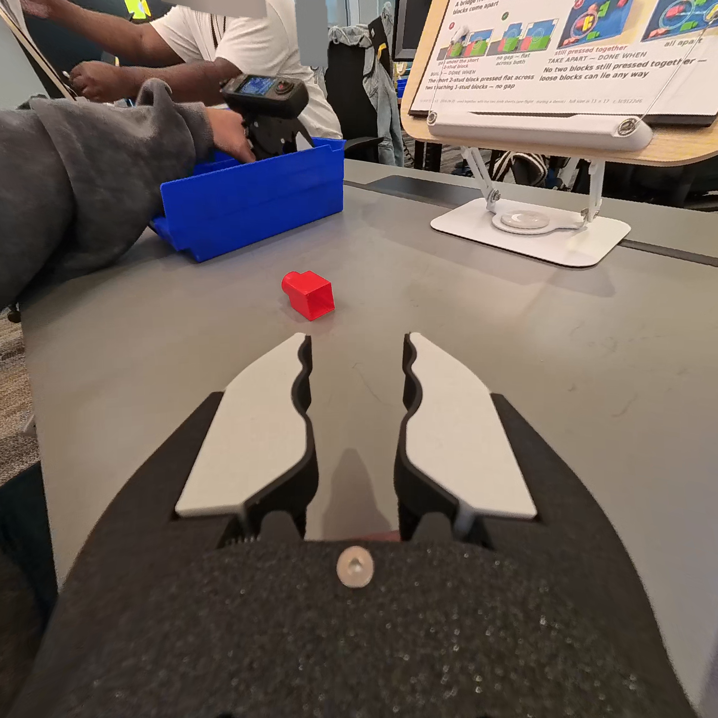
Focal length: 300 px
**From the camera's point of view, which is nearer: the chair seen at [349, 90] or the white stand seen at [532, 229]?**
white stand

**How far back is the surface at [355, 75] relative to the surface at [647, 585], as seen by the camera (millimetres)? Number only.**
1192

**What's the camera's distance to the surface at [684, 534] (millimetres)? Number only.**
151

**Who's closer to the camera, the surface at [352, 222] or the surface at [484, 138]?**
surface at [484, 138]

